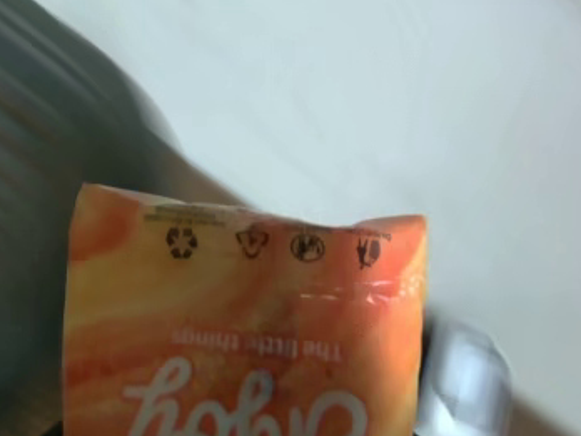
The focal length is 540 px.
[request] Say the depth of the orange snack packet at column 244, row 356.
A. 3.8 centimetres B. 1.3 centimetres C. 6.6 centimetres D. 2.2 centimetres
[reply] C
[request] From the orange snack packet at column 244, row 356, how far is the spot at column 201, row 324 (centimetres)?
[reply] 0.7 centimetres
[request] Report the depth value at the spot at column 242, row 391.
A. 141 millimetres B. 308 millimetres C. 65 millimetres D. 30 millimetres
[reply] C
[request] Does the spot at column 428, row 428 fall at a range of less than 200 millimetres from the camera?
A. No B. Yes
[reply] A
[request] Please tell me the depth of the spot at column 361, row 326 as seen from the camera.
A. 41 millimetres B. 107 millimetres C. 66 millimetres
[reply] C
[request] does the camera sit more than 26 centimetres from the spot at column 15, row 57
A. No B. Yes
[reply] B
